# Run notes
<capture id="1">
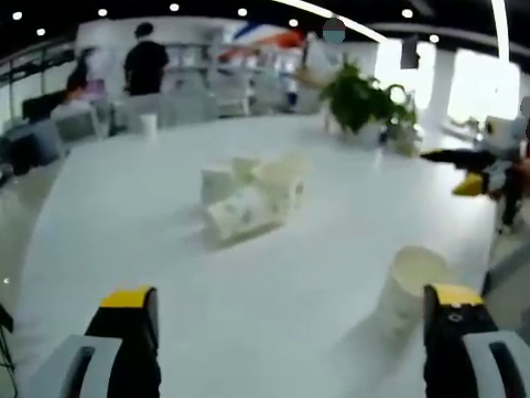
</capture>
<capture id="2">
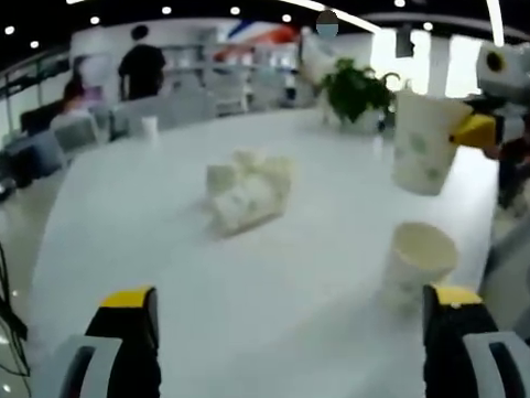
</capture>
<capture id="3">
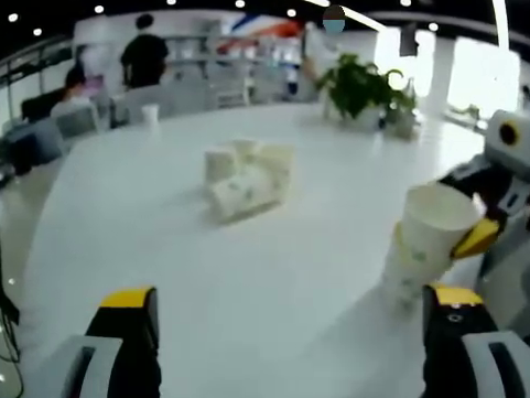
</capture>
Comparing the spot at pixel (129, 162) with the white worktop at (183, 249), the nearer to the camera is the white worktop at (183, 249).
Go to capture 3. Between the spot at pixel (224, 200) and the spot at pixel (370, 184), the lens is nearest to the spot at pixel (224, 200).
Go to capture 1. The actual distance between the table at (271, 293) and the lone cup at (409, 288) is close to 153 millimeters.
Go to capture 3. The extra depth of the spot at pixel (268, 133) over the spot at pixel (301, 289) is 515 millimeters.
